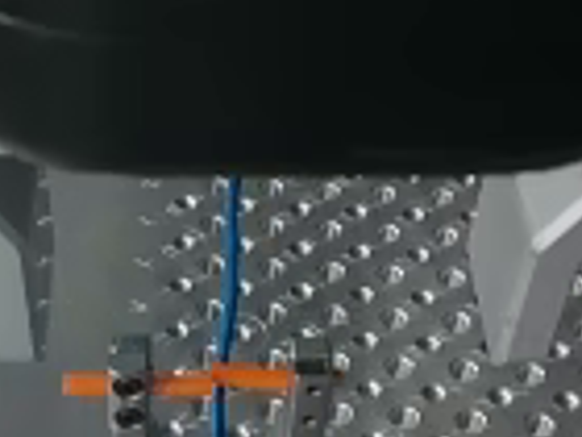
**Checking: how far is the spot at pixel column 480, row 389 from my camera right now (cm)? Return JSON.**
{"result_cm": 39.3}

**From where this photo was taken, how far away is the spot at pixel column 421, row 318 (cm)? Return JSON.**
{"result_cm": 41.3}

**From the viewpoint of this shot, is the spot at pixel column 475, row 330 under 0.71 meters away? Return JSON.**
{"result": true}

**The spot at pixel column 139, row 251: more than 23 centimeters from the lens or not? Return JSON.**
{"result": true}

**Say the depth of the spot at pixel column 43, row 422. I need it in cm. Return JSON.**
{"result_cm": 36.9}

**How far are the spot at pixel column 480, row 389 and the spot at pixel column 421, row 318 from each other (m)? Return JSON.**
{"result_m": 0.032}

